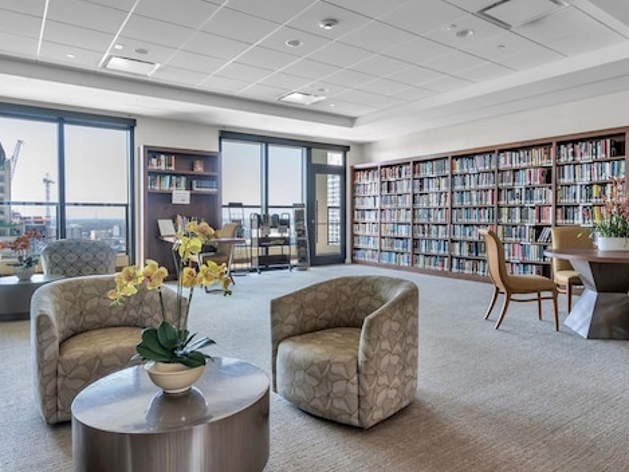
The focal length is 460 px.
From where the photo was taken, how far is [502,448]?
2.22 metres

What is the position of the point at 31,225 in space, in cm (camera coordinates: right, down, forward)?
(-450, -16, 753)

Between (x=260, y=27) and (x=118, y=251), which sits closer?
(x=260, y=27)

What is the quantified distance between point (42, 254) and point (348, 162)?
6657 millimetres

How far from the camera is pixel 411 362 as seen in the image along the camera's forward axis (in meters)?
2.64

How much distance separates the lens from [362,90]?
6976mm

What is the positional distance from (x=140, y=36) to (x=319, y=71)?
224 centimetres

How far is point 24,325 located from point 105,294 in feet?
8.13

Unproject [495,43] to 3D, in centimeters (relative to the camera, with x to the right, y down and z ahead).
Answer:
(205, -217, 508)

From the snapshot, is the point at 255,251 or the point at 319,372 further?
the point at 255,251

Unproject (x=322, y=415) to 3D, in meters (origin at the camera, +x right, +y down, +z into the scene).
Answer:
(0.05, 0.99, 2.53)

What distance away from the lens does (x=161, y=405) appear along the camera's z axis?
6.04 ft

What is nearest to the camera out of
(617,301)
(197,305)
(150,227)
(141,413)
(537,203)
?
(141,413)

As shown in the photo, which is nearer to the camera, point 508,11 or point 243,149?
point 508,11

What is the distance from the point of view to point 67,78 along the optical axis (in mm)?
6191

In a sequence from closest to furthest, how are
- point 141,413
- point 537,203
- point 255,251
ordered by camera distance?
point 141,413 → point 537,203 → point 255,251

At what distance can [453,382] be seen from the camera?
310cm

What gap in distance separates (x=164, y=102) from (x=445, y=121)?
4.79 metres

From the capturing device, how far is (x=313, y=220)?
10384mm

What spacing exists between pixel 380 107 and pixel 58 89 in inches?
193

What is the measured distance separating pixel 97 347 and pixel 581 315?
422cm

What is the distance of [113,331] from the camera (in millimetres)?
2900

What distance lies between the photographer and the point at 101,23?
15.5 feet
